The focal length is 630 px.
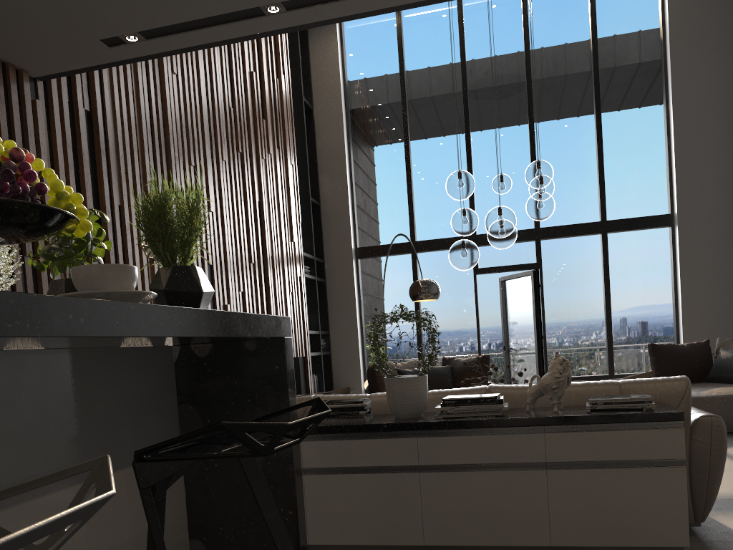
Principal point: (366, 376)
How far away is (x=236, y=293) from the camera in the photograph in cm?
572

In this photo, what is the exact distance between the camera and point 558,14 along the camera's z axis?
839 centimetres

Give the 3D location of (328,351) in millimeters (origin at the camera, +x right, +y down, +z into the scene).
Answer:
(-550, -360, 8992)

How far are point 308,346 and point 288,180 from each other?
1.94m

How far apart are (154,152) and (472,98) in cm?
562

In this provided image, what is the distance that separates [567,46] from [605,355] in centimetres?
417

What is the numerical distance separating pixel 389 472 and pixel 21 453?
2068mm

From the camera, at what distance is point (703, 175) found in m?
7.87

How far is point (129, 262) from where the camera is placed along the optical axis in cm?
411

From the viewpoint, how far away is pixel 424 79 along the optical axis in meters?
8.85

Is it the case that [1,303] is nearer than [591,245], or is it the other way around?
[1,303]

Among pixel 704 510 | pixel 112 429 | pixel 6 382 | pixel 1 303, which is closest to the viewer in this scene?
pixel 1 303

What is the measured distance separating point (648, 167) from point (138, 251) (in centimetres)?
689

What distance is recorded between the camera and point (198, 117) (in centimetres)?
517

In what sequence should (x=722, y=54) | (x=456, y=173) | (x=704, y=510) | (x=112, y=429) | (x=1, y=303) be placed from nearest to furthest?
(x=1, y=303) → (x=112, y=429) → (x=704, y=510) → (x=456, y=173) → (x=722, y=54)

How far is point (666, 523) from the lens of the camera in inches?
107

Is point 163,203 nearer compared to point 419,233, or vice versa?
point 163,203

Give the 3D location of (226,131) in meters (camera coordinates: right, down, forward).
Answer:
(-1.28, -2.25, 5.74)

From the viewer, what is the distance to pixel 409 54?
8873 millimetres

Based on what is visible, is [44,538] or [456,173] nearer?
[44,538]

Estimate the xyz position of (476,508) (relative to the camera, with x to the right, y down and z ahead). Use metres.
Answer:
(0.51, 0.61, 2.89)

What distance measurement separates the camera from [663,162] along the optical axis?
27.0 ft

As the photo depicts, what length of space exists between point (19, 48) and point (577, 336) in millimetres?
7257
